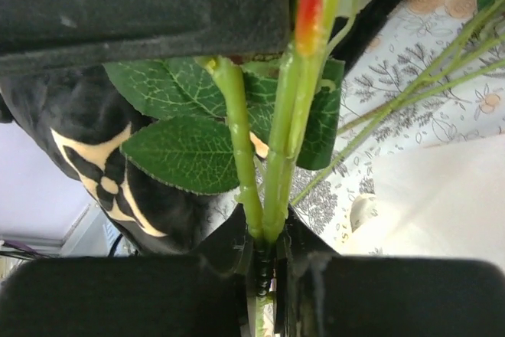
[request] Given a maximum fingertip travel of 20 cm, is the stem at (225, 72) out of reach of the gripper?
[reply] No.
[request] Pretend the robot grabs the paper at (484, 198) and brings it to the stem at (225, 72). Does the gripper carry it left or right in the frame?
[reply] Left.
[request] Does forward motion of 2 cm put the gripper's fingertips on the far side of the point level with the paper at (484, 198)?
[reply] No.
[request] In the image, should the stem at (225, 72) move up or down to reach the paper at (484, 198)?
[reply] Down.
